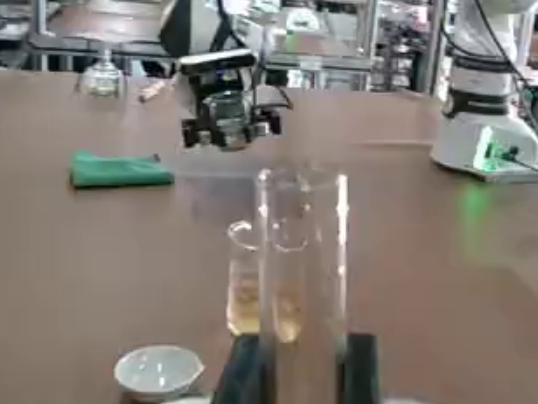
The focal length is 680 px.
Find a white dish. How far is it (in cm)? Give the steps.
Position in the image: (154, 375)
Edges: (123, 389), (195, 353)
Span in pixels = √((195 − 123)² + (389 − 353)²) = 80 px
Actual span ≈ 6.6 cm
Distance from the camera = focal length × actual span / span in pixels = 680 × 6.6 / 80 = 56.1 cm
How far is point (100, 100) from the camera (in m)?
1.469
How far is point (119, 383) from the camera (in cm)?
55.1
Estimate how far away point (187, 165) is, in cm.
111.3
